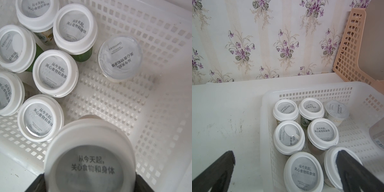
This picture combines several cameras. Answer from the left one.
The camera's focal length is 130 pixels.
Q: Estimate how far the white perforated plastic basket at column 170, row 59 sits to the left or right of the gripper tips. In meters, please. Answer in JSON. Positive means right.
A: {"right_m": 0.143}
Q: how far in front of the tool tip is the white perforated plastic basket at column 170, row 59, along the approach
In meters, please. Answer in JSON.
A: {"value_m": 0.173}
